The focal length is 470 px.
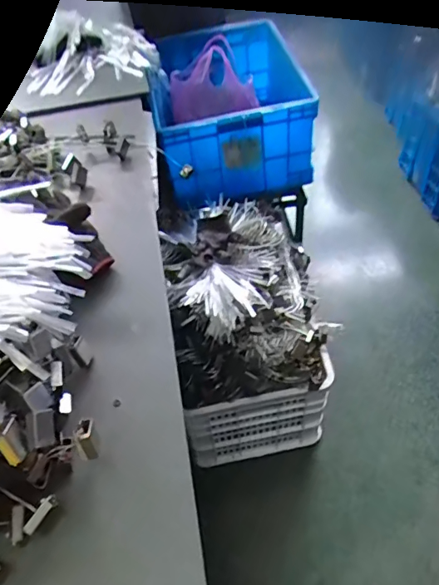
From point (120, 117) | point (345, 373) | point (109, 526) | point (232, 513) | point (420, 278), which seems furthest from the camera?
point (420, 278)

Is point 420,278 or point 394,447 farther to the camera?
point 420,278

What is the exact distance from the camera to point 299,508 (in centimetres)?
114.7

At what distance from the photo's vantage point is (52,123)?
0.873 metres

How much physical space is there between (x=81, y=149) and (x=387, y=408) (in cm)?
97.7

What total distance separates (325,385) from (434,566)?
0.475 m

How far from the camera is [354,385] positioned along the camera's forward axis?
1256 millimetres

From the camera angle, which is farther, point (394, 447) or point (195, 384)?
point (394, 447)

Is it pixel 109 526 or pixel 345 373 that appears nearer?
pixel 109 526

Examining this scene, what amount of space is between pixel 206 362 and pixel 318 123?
1.637m

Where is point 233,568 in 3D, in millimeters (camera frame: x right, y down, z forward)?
(31, 617, 1050)

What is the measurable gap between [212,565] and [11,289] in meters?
0.874

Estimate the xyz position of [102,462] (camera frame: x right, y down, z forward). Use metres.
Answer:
(-0.127, 0.186, 0.513)

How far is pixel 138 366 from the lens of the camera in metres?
0.591

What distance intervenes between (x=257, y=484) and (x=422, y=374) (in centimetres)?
53.7

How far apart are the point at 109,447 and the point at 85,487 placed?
0.048m

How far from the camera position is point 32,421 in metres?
0.442

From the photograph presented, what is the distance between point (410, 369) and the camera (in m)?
1.287

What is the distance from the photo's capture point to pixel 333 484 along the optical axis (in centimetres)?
116.4

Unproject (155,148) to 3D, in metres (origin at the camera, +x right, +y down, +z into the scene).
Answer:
(-0.154, -0.349, 1.138)

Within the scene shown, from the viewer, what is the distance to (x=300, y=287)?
3.402ft

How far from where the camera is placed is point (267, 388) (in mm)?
996

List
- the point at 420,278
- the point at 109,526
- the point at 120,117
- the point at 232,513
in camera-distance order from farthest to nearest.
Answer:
the point at 420,278 → the point at 232,513 → the point at 120,117 → the point at 109,526
